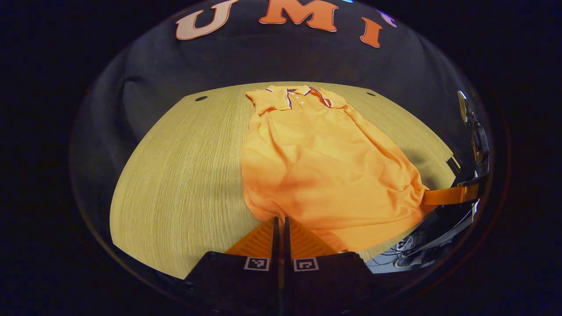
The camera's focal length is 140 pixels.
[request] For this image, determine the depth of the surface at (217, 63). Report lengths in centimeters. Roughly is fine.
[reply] 45 cm
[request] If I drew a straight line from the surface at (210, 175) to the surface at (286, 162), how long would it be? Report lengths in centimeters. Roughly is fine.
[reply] 12 cm
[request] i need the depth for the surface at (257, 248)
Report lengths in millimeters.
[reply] 84 mm
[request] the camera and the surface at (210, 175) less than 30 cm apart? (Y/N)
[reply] Y
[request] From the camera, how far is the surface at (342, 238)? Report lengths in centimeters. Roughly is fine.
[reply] 13 cm
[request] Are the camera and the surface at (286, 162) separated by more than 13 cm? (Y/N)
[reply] Y
